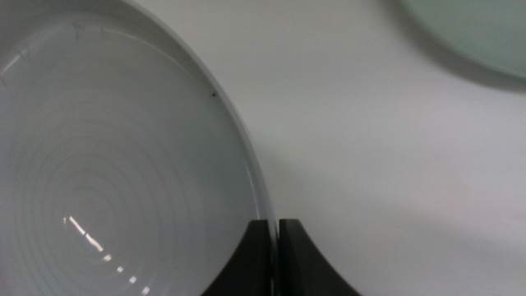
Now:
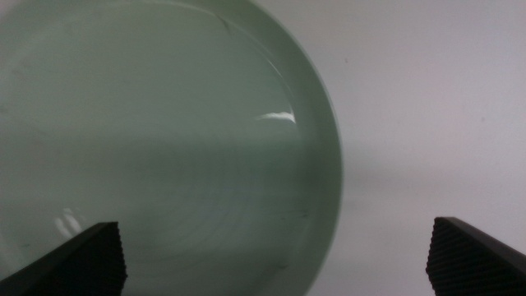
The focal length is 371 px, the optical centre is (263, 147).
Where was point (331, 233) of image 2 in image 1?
out of view
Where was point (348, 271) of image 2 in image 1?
out of view
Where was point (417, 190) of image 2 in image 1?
out of view
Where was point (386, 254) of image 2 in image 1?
out of view
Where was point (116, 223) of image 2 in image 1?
on the gripper
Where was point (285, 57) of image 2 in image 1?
out of view
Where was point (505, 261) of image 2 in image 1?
on the gripper
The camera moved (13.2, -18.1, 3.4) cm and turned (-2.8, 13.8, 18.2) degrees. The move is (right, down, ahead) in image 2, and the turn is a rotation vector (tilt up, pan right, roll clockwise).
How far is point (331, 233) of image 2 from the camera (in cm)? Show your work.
In image 1: out of view, so can't triangulate
Depth by eye ≈ 18.5 cm
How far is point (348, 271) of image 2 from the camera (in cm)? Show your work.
In image 1: out of view, so can't triangulate
Depth by eye ≈ 18.5 cm
